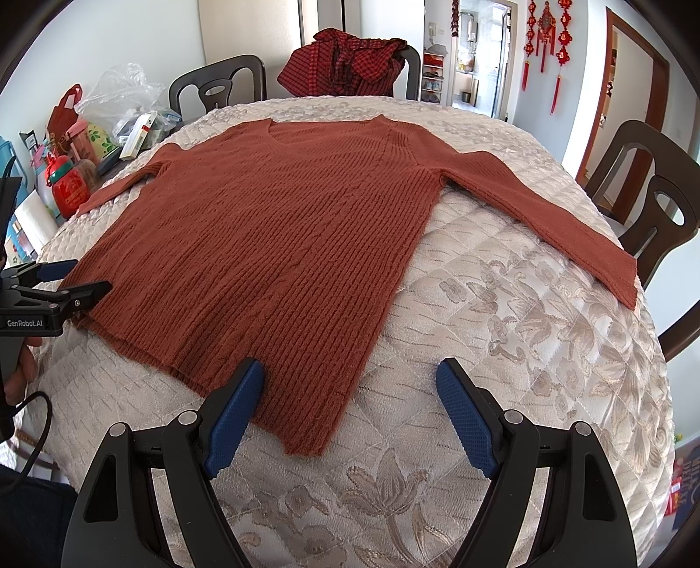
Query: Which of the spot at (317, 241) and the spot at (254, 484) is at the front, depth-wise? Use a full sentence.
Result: For the spot at (317, 241) versus the spot at (254, 484), closer to the camera is the spot at (254, 484).
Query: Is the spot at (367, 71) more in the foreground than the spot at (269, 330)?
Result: no
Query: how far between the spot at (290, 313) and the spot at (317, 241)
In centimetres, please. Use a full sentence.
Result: The distance separating the spot at (290, 313) and the spot at (317, 241) is roughly 3.4 cm.
